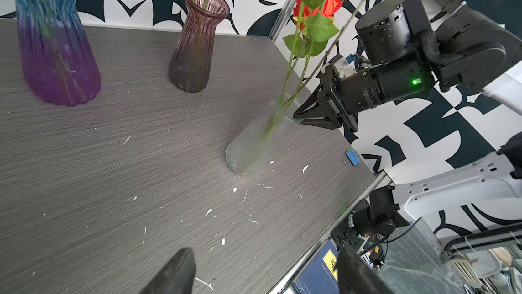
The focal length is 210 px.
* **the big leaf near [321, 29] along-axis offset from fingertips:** 296 millimetres
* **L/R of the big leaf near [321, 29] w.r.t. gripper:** right
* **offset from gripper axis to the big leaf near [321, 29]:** right 91 millimetres / up 87 millimetres
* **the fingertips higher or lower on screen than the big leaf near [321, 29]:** lower
